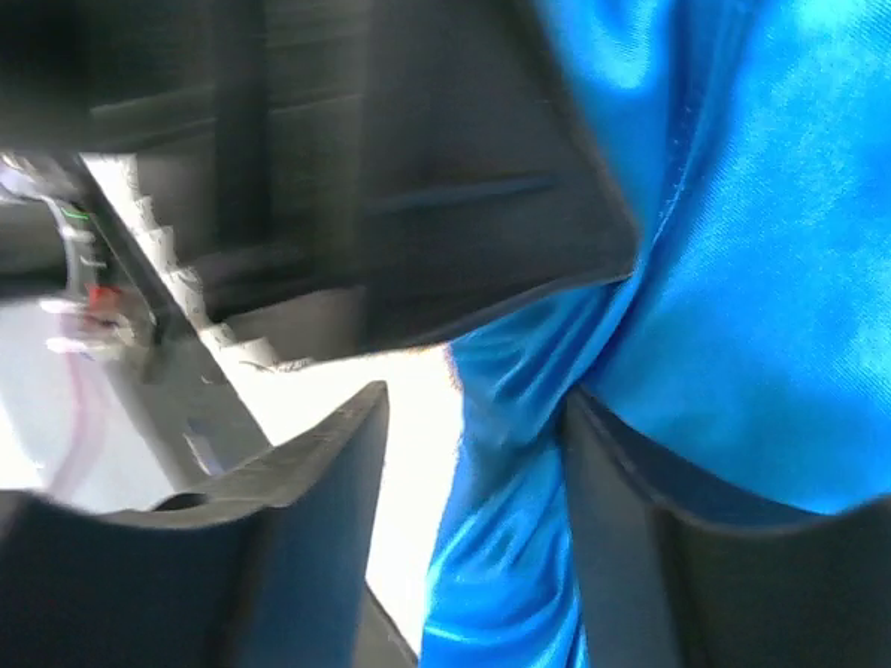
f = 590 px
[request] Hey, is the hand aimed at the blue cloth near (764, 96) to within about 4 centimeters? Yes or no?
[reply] No
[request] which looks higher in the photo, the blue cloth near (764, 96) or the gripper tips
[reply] The blue cloth near (764, 96)
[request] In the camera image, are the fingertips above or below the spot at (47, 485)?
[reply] Above
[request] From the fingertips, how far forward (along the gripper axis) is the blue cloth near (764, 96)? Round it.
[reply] 1 inch
